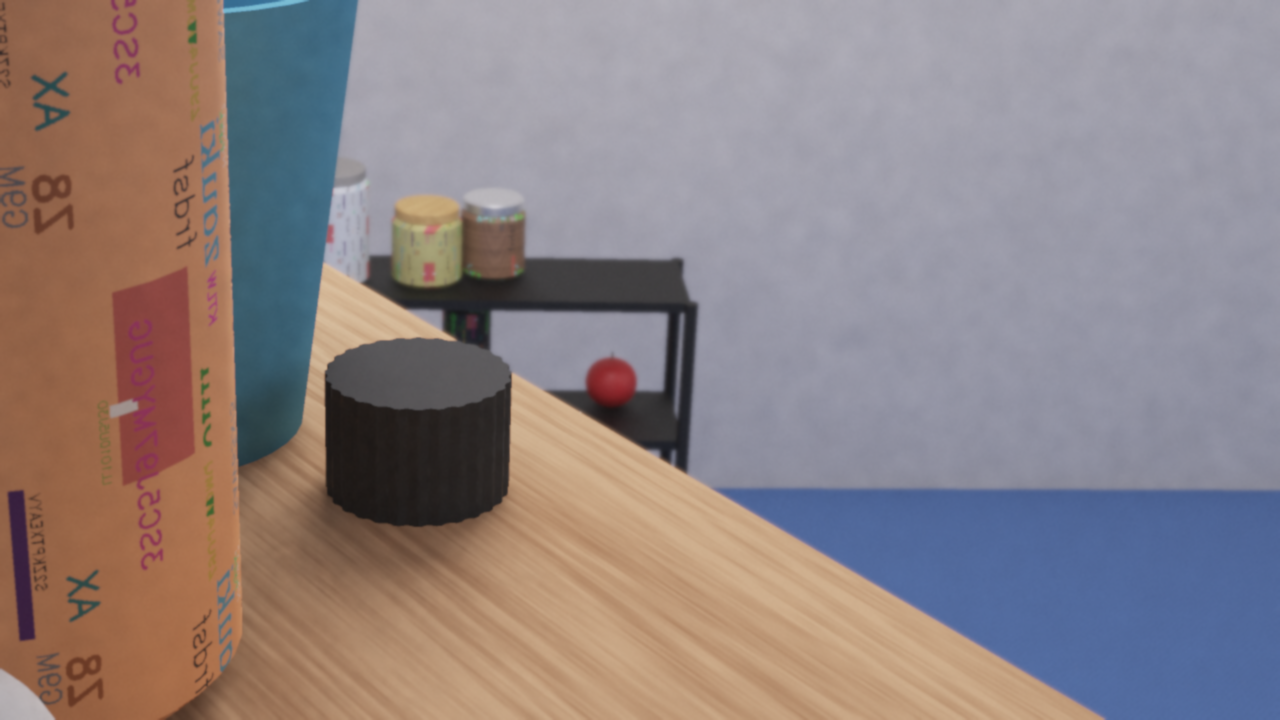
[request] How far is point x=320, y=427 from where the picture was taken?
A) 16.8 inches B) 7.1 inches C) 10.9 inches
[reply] A)
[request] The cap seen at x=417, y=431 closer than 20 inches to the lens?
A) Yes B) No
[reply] A)
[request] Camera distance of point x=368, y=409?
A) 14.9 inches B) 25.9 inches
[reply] A)
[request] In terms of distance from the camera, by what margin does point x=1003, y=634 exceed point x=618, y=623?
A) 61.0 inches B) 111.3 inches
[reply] B)
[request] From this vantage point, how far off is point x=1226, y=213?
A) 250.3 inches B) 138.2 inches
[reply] B)
